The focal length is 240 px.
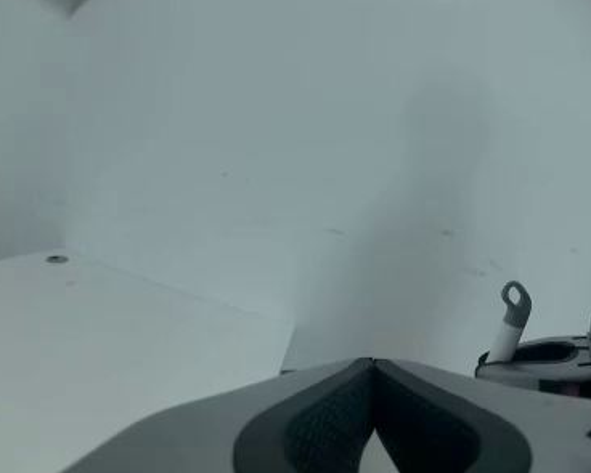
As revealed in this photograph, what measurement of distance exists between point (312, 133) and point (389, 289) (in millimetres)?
421

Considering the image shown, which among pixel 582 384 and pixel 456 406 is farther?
pixel 582 384

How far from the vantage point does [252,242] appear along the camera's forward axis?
602mm

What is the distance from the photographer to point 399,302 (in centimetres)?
55.6

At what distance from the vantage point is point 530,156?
1.461 ft

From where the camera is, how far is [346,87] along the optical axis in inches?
20.69

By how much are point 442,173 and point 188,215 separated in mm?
637

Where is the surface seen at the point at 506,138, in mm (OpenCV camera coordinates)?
(540, -277, 457)

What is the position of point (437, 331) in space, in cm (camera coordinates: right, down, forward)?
(36.8, 26.2, 54.6)

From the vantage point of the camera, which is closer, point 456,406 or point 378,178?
point 456,406

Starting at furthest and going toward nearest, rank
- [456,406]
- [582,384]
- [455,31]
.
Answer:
[455,31]
[582,384]
[456,406]

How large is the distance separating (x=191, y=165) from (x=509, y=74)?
35.40 inches

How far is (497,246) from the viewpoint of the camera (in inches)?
19.39

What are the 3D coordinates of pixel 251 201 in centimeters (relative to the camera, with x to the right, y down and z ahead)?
(-10.5, -8.3, 59.2)

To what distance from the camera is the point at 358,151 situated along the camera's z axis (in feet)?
1.758

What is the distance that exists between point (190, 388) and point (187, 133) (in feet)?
1.830

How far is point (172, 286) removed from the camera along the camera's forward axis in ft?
2.147

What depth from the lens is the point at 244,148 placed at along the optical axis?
1.911 ft

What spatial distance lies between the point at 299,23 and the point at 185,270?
0.696m

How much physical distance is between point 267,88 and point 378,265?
1.670 feet

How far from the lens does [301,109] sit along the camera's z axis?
21.66 inches

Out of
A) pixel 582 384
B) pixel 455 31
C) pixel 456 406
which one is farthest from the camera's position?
pixel 455 31
